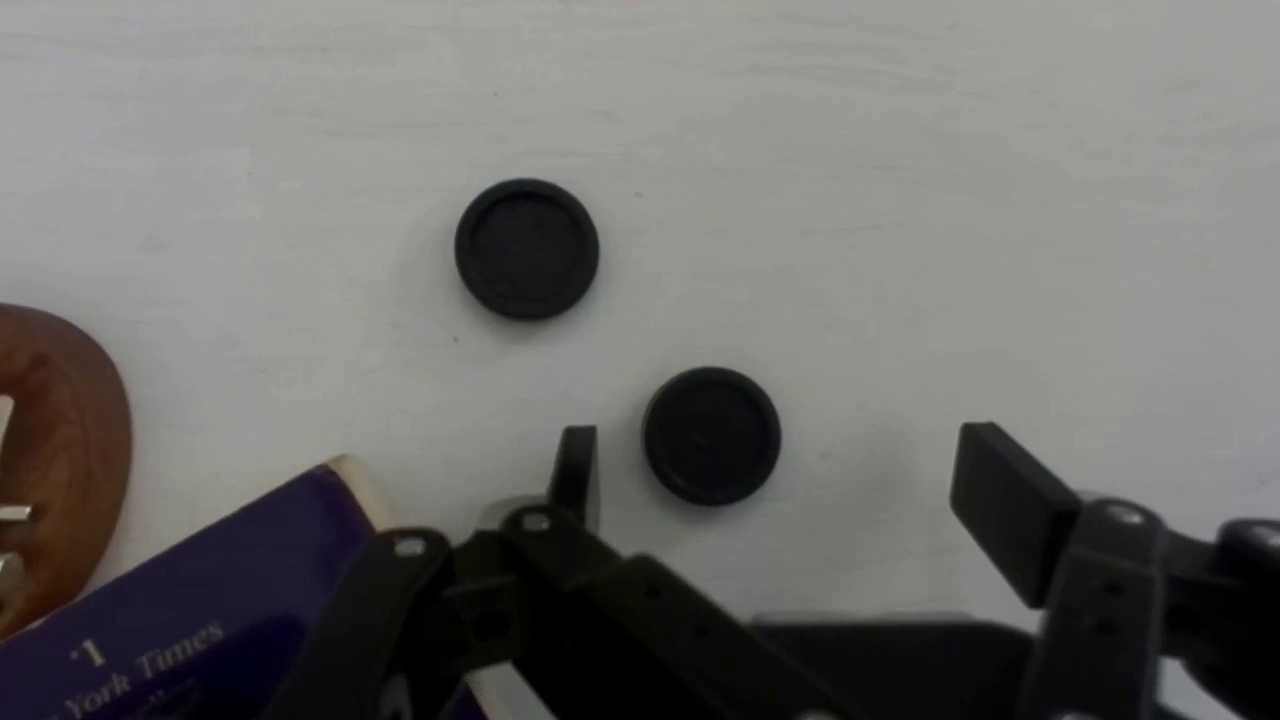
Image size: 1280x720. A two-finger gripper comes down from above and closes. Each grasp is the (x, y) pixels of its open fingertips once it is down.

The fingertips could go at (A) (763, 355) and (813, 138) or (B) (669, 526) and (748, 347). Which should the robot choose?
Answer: B

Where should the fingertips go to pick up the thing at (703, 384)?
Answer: [[681, 548], [732, 321]]

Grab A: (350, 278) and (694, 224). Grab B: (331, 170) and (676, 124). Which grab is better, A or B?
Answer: A

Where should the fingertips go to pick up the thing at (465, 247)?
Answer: [[411, 274], [641, 237]]

